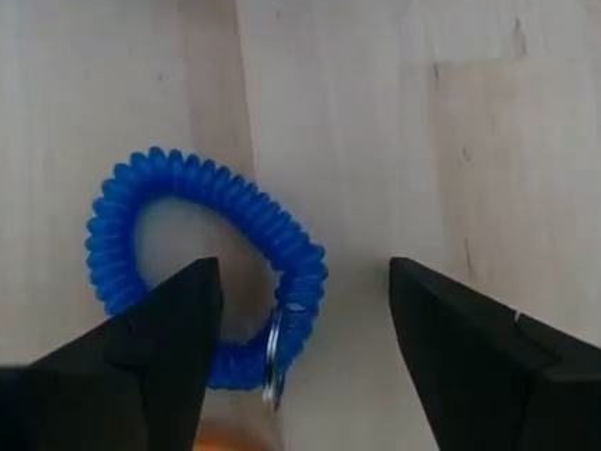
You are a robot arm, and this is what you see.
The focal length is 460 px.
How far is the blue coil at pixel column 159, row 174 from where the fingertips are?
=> 0.044 m.
